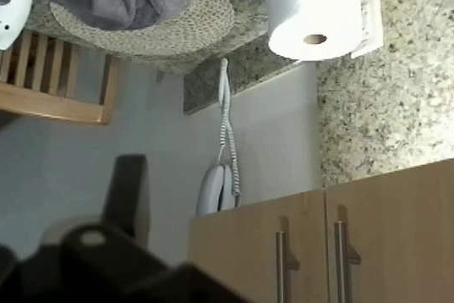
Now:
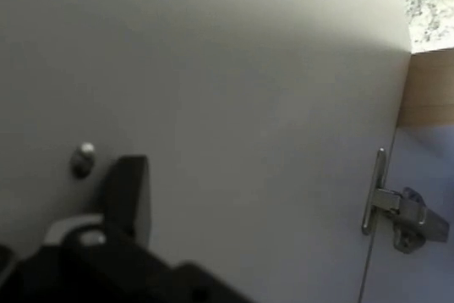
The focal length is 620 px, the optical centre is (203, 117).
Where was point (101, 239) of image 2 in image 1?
on the gripper
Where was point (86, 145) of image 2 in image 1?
out of view
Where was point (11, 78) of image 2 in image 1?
out of view
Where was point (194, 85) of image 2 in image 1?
out of view
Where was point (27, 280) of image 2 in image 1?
on the gripper
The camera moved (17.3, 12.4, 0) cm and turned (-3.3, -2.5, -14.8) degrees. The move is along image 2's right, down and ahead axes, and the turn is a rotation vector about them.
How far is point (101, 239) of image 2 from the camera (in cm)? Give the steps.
Same point in image 1: it moves with the camera, so can't triangulate
Depth ≈ 11.4 cm
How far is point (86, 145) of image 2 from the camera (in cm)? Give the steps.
Same point in image 1: out of view, so can't triangulate
Depth ≈ 14.1 cm
